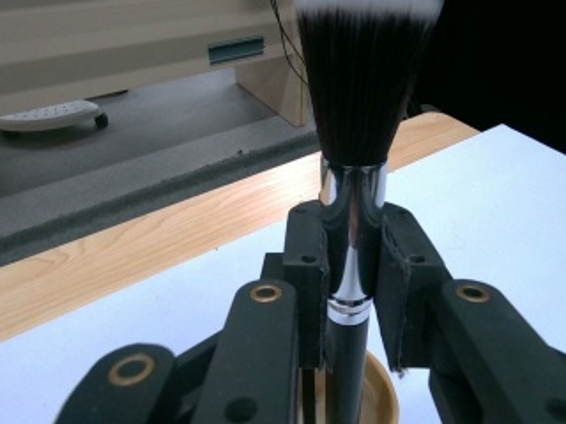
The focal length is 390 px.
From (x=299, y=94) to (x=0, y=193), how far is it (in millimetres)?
1156

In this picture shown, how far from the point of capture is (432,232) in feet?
1.080

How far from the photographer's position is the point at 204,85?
2060mm

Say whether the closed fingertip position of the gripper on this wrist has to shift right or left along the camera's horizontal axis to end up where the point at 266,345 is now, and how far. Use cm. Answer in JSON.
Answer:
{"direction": "left", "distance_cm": 2.0}

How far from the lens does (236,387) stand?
0.164 feet

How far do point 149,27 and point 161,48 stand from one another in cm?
7.2

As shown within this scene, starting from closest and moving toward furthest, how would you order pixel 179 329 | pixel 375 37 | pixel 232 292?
pixel 375 37
pixel 179 329
pixel 232 292

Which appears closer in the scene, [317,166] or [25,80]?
[317,166]

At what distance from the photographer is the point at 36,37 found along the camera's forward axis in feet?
3.513

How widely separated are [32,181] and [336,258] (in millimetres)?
1637

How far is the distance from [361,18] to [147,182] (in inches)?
57.39

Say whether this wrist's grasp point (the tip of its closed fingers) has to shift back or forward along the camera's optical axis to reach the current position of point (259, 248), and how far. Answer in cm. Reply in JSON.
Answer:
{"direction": "forward", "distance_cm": 20.5}

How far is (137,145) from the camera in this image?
1.612 m

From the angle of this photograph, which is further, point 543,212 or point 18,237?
point 18,237

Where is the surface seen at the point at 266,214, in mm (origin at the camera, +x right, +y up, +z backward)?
(-16, -3, -375)

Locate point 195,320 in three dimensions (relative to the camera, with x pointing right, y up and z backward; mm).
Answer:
(-60, -75, -268)

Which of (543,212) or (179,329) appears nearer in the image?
(179,329)

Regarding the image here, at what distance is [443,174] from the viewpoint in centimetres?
39.4

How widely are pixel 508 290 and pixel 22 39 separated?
1272mm

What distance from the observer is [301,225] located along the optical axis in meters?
0.093

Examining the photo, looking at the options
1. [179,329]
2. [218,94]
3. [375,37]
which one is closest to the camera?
[375,37]

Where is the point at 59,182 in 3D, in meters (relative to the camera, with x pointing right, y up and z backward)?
(-0.804, 0.105, -1.435)

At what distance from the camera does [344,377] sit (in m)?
0.108

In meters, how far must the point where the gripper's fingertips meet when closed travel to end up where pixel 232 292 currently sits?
0.187

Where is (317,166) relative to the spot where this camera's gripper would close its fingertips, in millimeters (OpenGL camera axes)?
(22, 59, -322)

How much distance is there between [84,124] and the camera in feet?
5.727

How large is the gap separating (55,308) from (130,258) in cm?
6.4
